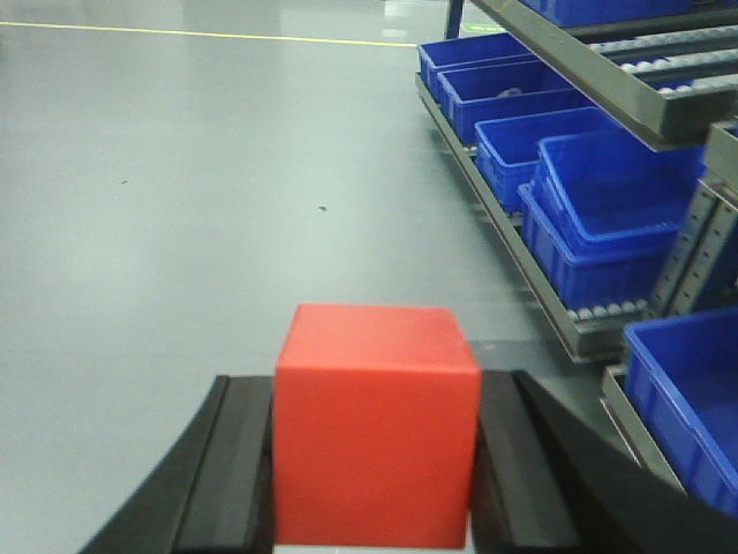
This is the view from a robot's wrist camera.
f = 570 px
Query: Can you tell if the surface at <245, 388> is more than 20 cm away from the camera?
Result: No
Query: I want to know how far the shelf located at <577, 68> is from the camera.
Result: It's 122.7 cm away.
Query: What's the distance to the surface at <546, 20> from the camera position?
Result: Estimated at 132.8 cm.
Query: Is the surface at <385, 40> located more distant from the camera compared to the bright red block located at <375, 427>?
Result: Yes
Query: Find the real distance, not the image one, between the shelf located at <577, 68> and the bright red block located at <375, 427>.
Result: Looks like 128.7 cm.
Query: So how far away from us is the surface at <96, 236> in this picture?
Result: 180.9 cm.
